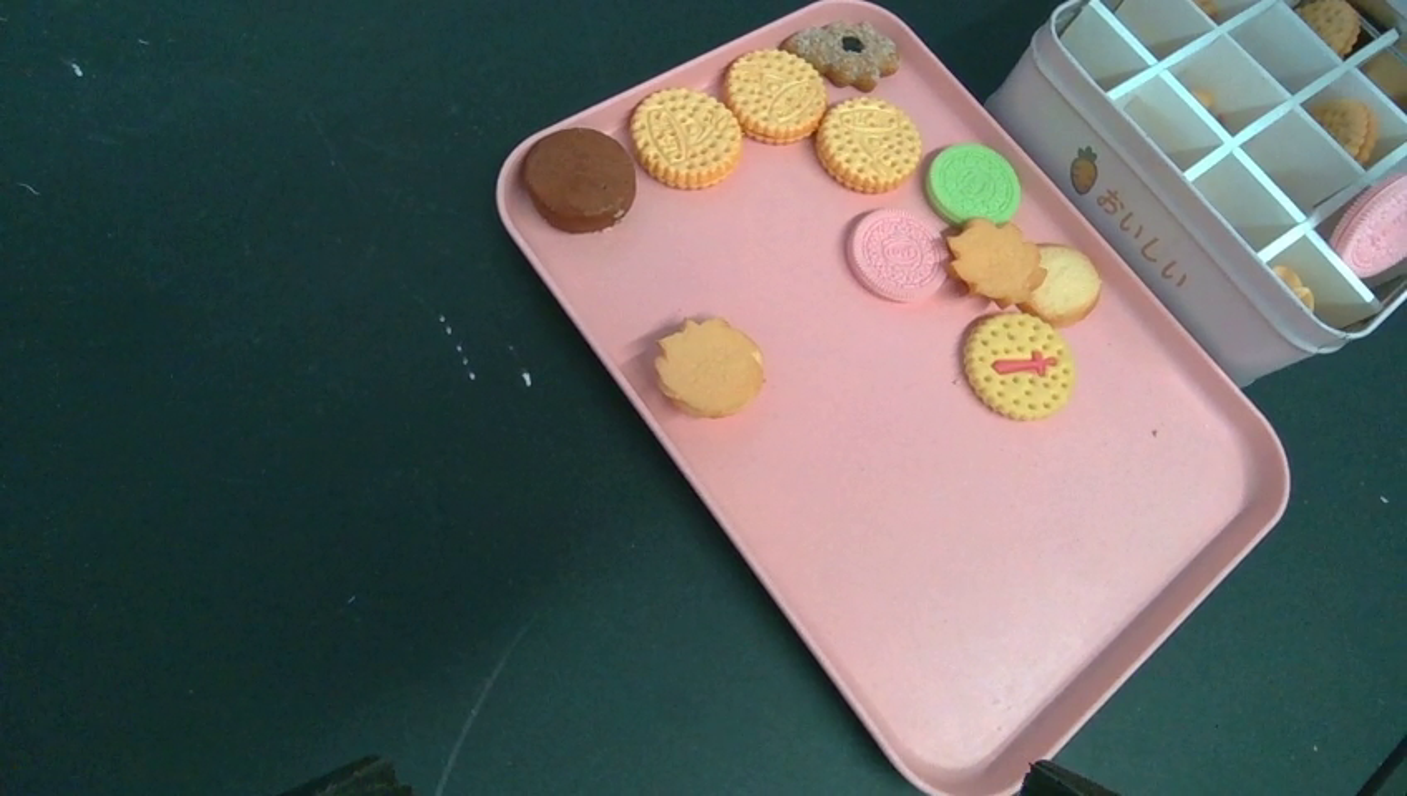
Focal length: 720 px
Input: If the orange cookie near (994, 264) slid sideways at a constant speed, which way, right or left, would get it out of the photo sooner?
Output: right
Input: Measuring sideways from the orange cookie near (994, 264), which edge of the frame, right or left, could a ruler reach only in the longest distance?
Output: left
